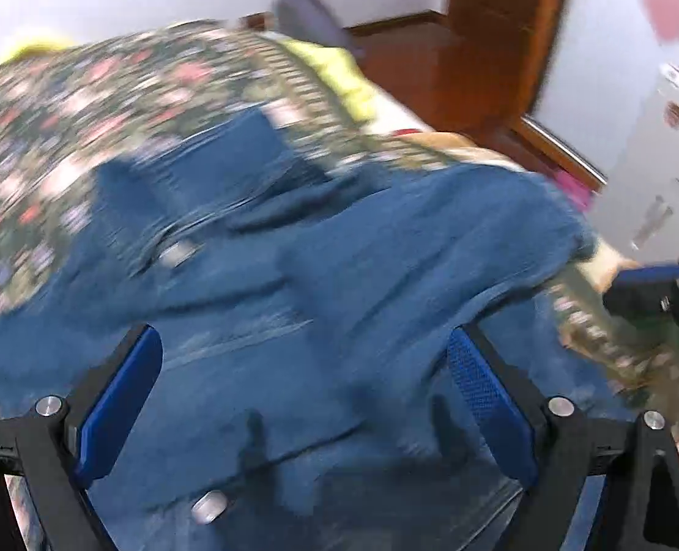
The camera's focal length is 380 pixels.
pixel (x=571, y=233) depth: 9.6 inches
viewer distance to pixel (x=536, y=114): 45.0 inches
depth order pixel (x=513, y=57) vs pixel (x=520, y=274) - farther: pixel (x=513, y=57)
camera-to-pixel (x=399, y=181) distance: 11.5 inches
